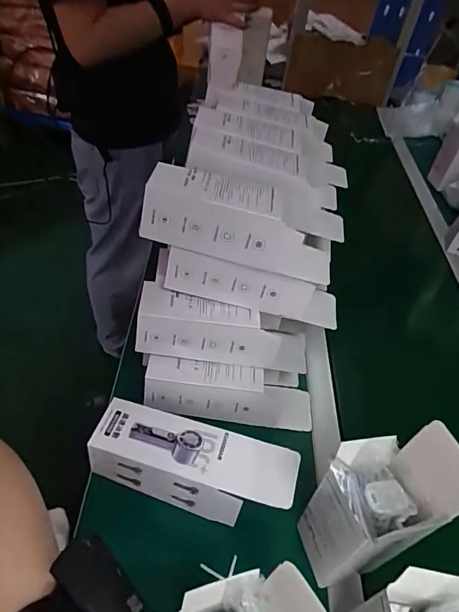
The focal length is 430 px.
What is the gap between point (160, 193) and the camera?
496mm

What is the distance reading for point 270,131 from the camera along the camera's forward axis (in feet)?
2.141

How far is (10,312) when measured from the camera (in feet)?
6.385

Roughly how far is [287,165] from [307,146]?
106 mm

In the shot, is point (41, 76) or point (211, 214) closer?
point (211, 214)

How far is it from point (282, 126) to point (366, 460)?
489 mm

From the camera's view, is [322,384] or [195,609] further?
[322,384]

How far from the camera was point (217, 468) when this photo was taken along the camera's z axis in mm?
509

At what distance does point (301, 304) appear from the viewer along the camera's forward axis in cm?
57.5

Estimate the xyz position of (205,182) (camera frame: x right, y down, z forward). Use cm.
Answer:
(-2.9, -14.9, 52.4)

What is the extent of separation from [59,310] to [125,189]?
44.93 inches

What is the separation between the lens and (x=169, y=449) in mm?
516

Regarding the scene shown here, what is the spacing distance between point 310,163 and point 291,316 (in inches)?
10.06

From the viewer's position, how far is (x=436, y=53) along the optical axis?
5.412 feet

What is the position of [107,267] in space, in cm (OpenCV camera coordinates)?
(-34.7, -11.0, 123.3)

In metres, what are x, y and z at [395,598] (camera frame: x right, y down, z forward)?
(0.143, 0.251, 0.373)

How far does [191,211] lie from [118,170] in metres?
0.593

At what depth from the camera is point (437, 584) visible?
351 mm

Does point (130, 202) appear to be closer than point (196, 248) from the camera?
No

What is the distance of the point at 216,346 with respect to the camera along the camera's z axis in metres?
0.587

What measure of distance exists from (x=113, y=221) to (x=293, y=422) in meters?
0.731

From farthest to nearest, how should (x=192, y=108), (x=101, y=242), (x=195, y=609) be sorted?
(x=192, y=108) → (x=101, y=242) → (x=195, y=609)

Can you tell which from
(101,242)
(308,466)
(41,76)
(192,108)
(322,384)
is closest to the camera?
(308,466)
